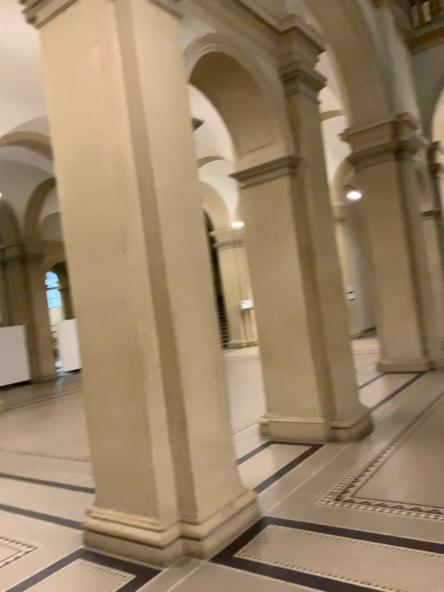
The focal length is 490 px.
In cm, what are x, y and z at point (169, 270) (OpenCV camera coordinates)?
(-38, -17, 348)

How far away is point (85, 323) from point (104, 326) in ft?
0.59

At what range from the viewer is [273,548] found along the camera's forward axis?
3.21m

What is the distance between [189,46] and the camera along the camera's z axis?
3844 mm

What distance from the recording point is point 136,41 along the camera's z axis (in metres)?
3.48

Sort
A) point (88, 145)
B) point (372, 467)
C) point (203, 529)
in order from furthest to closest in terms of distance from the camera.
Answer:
point (372, 467)
point (88, 145)
point (203, 529)

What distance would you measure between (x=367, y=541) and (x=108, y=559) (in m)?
1.73

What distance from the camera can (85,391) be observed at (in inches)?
144

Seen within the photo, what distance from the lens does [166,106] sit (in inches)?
143

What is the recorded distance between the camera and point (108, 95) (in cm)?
341

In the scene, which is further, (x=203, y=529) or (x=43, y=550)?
(x=43, y=550)

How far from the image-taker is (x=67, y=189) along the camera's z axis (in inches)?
146

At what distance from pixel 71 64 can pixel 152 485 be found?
3.05m

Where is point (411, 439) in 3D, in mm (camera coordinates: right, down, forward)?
(1892, 1454, 4938)

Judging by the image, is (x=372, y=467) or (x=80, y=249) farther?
(x=372, y=467)

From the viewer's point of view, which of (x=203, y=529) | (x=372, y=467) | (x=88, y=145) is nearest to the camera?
(x=203, y=529)

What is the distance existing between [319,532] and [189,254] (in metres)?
2.11

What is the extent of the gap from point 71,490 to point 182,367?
2239 millimetres

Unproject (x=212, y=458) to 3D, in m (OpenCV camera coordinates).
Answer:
(-0.07, 1.18, 3.55)

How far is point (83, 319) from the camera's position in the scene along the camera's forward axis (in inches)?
142

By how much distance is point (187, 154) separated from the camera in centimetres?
370

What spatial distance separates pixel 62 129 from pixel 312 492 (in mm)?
3453
